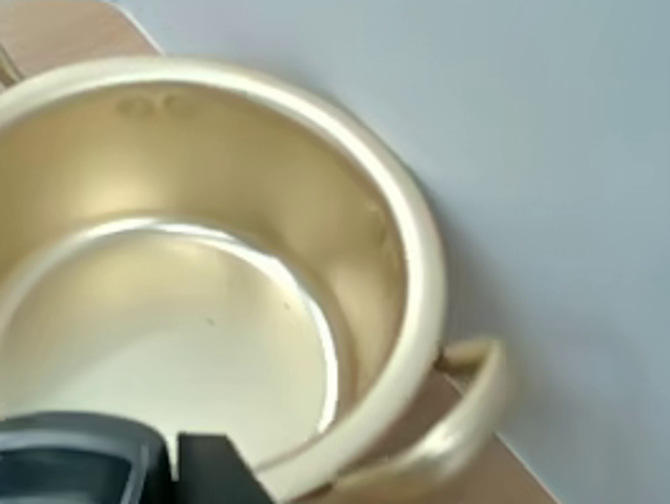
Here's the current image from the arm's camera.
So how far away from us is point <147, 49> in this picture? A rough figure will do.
About 44 cm
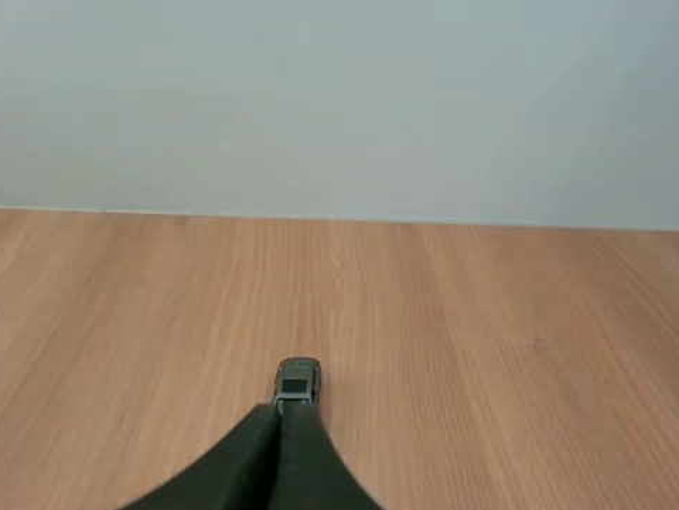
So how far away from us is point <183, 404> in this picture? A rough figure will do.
About 31 cm
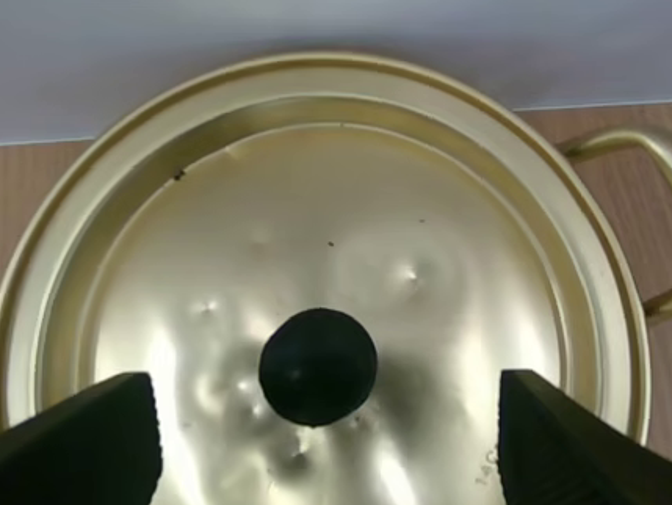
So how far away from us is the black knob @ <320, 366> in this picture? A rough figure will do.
About 15 cm
